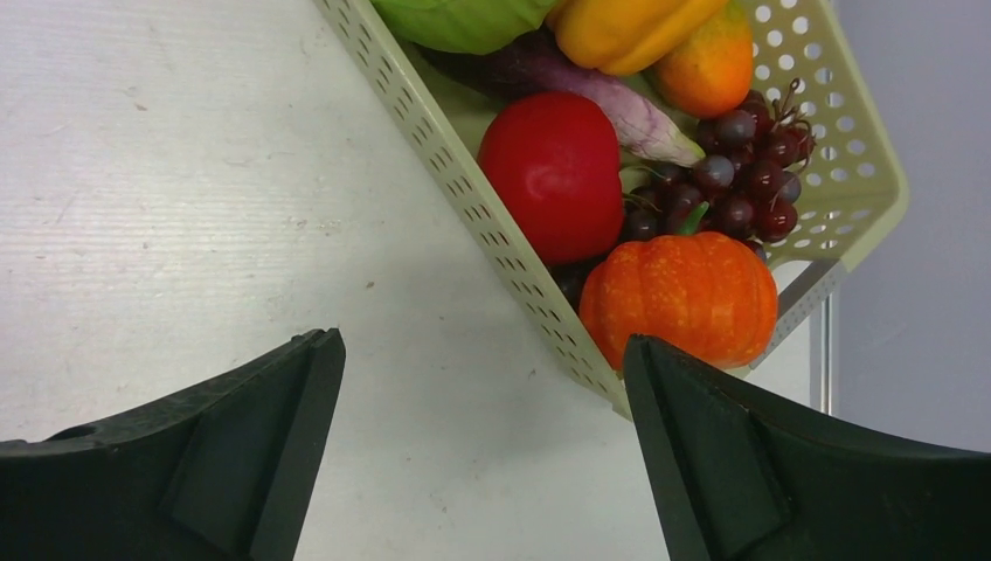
In which direction and by how much should the end effector translate sideways to align with the glossy red tomato near (551,175)? Give it in cm.
2.8 centimeters to the right

In which direction and by how much should the end effector translate sideways to align with the yellow pepper near (625,29)? Give it in cm.
6.0 centimeters to the right

how far in front of the tool tip is the yellow pepper near (625,29), along the approach
Give it in cm.
approximately 13.4 centimeters

